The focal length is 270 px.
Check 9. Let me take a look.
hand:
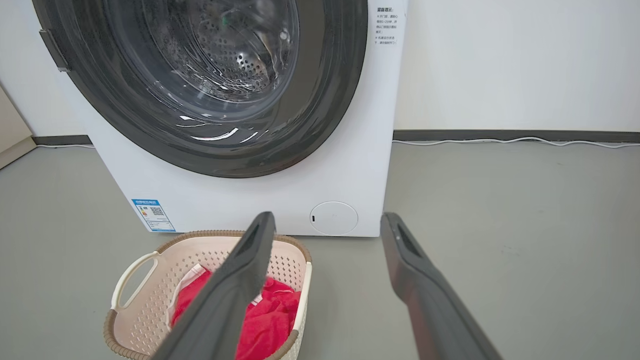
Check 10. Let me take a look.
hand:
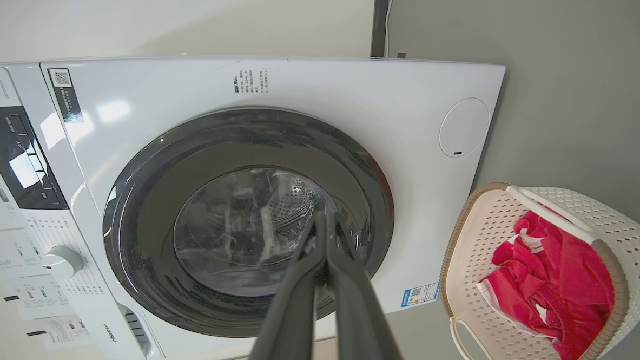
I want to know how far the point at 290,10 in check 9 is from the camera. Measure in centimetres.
37.3
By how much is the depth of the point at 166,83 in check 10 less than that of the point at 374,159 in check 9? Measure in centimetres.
15.7
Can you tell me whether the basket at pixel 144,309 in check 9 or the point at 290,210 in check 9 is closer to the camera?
basket at pixel 144,309 in check 9
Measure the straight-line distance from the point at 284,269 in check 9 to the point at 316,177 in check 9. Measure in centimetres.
19.8
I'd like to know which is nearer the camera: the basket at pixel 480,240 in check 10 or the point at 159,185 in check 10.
point at 159,185 in check 10
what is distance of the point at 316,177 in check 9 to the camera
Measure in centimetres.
56.5
